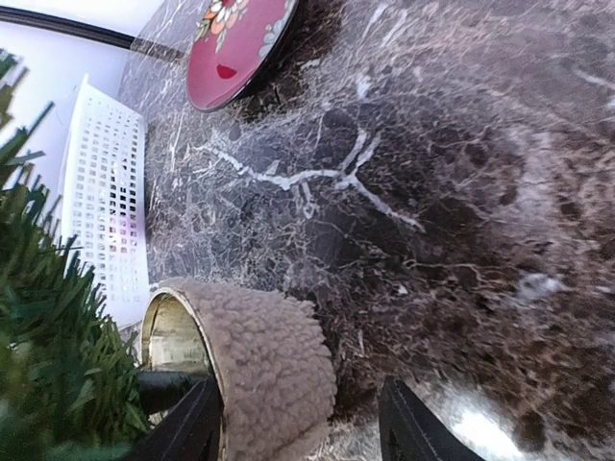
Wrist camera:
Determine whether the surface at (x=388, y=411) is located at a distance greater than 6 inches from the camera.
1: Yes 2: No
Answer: 2
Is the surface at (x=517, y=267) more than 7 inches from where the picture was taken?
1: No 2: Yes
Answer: 1
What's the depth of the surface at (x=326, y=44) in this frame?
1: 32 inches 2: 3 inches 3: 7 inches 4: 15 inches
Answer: 3
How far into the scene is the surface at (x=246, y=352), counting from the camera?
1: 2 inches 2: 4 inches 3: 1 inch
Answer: 2
